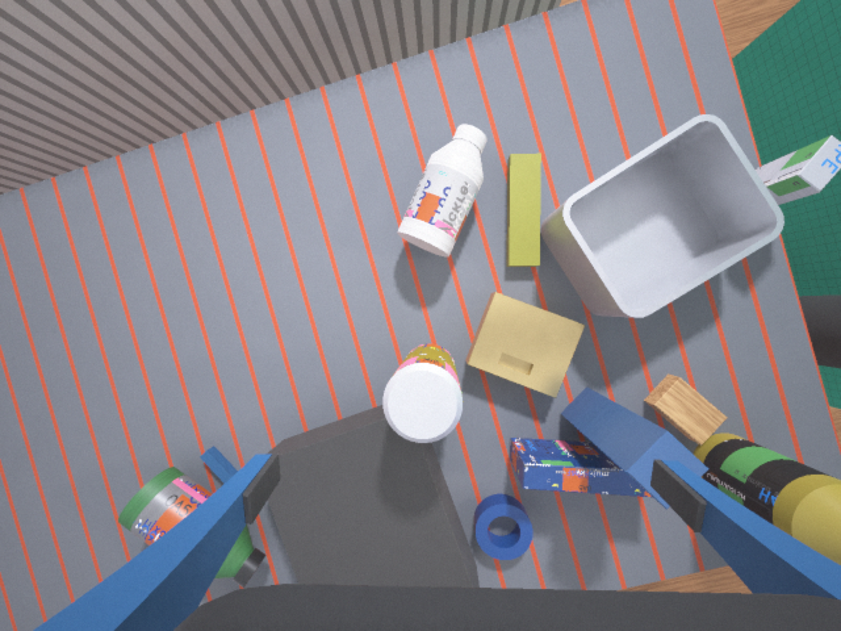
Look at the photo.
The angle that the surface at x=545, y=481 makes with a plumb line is 90°.
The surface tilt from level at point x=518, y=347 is 0°.
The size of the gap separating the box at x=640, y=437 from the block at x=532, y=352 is 25 mm.
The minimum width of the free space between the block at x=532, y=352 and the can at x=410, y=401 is 11 mm.
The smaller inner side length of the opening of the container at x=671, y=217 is 105 mm.
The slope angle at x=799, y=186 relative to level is 89°.
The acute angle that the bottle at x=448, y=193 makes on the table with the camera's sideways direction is 66°.
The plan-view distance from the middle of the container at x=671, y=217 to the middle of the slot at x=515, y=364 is 170 mm.
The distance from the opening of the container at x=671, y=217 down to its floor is 59 mm.
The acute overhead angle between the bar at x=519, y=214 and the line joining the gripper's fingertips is 90°.
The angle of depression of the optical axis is 86°.
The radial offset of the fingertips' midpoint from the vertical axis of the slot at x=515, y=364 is 65 mm.
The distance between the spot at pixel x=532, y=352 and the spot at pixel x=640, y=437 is 109 mm.
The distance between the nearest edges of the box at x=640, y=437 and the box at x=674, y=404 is 31 mm.
